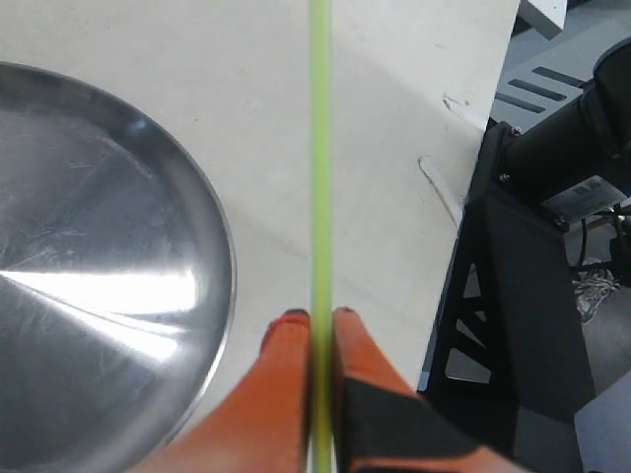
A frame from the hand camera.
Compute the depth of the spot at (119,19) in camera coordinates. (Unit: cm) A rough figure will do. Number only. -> 35
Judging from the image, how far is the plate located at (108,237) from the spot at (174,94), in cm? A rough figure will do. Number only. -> 12
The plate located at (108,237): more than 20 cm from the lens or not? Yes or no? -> yes
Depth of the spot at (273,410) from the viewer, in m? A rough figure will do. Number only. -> 0.07
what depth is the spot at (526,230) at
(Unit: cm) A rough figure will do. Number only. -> 44
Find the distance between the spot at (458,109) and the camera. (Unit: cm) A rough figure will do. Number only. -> 50
